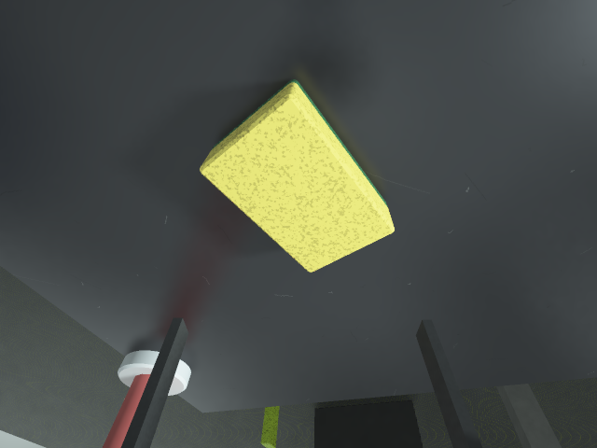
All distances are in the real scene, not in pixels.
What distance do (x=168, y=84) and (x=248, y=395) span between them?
1.446 ft

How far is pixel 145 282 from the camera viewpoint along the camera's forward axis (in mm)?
297

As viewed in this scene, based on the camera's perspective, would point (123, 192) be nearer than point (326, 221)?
No

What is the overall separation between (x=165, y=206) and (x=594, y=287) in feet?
1.244

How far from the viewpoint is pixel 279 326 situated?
0.334 meters

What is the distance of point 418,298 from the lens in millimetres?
291

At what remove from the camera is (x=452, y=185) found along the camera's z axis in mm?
212

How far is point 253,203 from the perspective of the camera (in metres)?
0.190

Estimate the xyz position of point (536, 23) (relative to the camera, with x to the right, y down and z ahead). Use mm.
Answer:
(121, -101, 151)

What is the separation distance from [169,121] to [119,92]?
0.031m

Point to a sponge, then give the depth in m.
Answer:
(298, 181), 0.178 m

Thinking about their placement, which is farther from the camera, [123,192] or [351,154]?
[123,192]

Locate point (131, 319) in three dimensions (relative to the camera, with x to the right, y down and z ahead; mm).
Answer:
(-190, 109, 341)

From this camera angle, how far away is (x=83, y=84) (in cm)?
18.1

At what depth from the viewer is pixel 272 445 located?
67.79 inches

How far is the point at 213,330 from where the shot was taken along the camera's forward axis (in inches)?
13.65

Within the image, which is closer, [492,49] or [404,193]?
[492,49]

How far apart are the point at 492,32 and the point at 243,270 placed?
0.242 m
